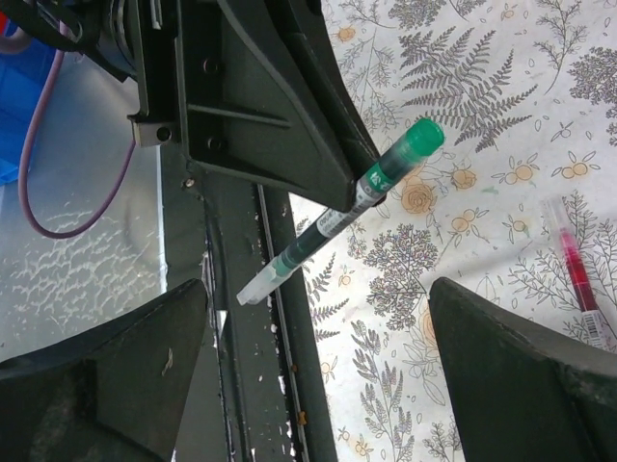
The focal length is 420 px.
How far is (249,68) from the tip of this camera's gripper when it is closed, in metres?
0.084

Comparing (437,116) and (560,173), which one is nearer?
(560,173)

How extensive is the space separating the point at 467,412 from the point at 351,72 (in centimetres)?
37.7

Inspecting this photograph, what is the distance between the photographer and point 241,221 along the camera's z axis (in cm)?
42.4

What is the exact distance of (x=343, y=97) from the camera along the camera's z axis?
14.7 centimetres

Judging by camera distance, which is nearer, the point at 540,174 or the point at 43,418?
the point at 43,418

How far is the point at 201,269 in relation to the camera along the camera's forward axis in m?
0.428

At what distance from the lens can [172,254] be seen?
1.489 ft

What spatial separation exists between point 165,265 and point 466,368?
0.396m

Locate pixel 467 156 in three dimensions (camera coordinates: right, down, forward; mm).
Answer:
(129, -61, 336)

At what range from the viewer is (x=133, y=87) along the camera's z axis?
2.005 ft

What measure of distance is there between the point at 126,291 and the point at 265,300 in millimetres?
187

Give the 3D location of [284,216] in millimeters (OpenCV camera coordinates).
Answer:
(-23, -14, 406)

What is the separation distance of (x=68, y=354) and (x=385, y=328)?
268 mm

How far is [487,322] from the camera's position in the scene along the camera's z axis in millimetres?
97

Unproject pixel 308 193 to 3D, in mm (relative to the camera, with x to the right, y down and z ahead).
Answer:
(0, -13, 148)

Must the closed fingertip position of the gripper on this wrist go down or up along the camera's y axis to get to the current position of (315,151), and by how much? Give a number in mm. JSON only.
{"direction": "up", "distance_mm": 47}

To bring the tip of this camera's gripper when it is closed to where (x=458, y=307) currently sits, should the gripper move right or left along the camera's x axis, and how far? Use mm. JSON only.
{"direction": "right", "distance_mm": 39}

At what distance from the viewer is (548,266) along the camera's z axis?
0.924 ft

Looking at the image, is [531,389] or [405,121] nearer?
[531,389]

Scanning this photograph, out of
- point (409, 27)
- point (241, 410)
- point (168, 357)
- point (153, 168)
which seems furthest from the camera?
point (153, 168)

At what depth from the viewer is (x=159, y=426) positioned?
0.106 metres

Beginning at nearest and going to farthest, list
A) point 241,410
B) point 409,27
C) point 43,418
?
1. point 43,418
2. point 241,410
3. point 409,27

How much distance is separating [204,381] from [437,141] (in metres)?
0.338

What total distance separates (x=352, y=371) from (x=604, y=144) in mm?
249

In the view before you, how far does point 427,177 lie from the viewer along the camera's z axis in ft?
1.137

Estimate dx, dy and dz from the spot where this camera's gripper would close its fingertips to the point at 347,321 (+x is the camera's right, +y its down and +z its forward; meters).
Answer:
(0.028, 0.054, 0.189)
